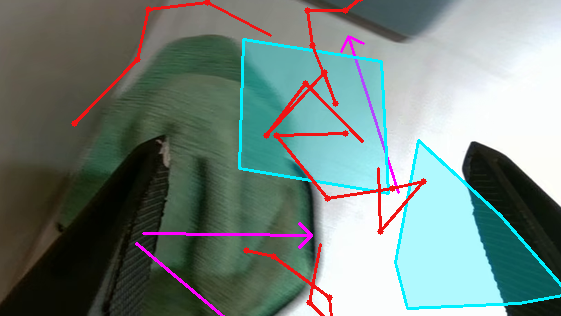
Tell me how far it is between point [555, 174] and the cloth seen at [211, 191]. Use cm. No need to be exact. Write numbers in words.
twenty-five centimetres

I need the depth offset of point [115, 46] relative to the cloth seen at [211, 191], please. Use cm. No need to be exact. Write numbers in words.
seven centimetres

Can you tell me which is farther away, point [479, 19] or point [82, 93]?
point [479, 19]

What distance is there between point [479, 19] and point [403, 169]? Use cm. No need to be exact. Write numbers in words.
thirteen centimetres

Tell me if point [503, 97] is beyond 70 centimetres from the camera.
no

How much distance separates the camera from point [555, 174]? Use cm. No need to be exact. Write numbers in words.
thirty centimetres

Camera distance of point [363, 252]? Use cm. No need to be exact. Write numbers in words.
twenty-seven centimetres

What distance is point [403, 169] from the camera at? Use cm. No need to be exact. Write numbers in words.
twenty-nine centimetres

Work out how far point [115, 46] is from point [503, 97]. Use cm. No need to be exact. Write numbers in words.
twenty-five centimetres

